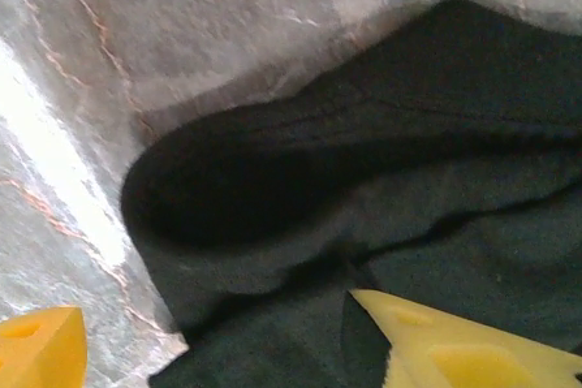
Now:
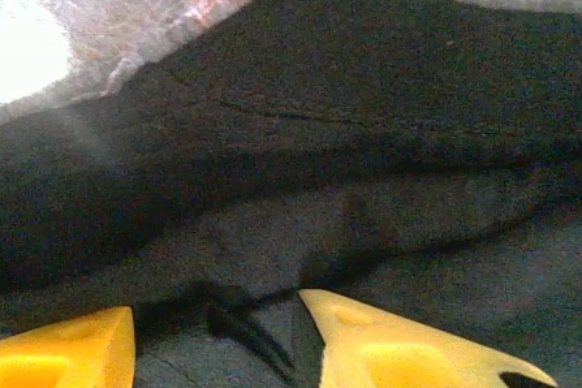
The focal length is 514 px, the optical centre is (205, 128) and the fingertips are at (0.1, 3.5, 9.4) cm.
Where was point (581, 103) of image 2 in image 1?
out of view
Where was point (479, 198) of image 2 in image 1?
[545, 169]
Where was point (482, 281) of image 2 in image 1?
[543, 232]
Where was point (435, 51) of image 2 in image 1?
[529, 64]
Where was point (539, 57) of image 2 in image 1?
out of view
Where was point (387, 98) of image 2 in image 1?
[491, 98]
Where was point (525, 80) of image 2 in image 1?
out of view
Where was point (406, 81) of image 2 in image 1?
[506, 86]
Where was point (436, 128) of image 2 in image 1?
[518, 120]
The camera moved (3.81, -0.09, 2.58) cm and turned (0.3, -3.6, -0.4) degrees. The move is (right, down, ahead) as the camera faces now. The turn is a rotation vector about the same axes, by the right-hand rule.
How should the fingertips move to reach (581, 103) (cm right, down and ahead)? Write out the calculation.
Match in image 1: out of view, so can't triangulate
Estimated depth ≈ 8.2 cm
Right of the camera = (x - centre x) × depth / focal length = (581 - 205) × 8.2 / 514 = 6.0 cm
Down from the camera = (y - centre y) × depth / focal length = (103 - 128) × 8.2 / 514 = -0.4 cm
Offset = (right, down, depth) - fingertips = (6.0, -0.4, 8.2) - (0.1, 3.5, 9.4) = (5.9, -3.9, -1.2) cm
Between the fingers? no
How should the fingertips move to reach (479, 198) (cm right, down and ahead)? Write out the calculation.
Match in image 1: (545, 169)
Lens distortion: small
Corrected for the turn = (545, 169) rotated by (-0.3, 3.6, 0.4) degrees = (593, 176)
Disparity in x = 593 - 479 = 114 px
Pixels from centre = 593 - 205 = 388 px
Depth = (focal length × move right - pixels from centre × move ahead) / disparity = (514 × 3.81 - 388 × 2.58) / 114 = (1958.34 - 1001.04) / 114 = 957.3 / 114 = 8.4 cm
Right of the camera = (x - centre x) × depth / focal length = (479 - 205) × 8.4 / 514 = 4.5 cm
Down from the camera = (y - centre y) × depth / focal length = (198 - 128) × 8.4 / 514 = 1.1 cm
Offset = (right, down, depth) - fingertips = (4.5, 1.1, 8.4) - (0.1, 3.5, 9.4) = (4.4, -2.4, -1.0) cm
Between the fingers? no
